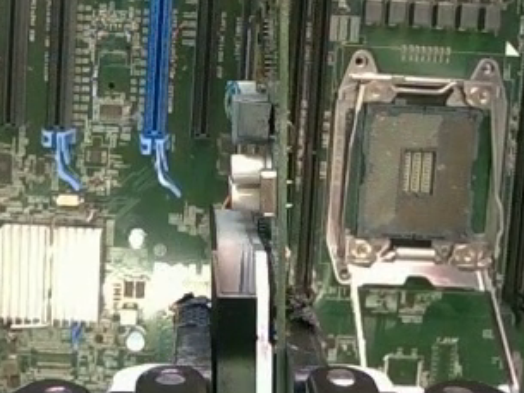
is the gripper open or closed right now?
partly open, around an upright board
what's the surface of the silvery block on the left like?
it's ridged, with a row of parallel fins running up and down.
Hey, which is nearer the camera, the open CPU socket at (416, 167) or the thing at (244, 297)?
the thing at (244, 297)
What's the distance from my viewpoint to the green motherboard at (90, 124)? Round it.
29cm
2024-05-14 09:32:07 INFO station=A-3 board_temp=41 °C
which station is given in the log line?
A-3
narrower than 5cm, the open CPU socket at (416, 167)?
nope
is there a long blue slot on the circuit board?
yes, there is
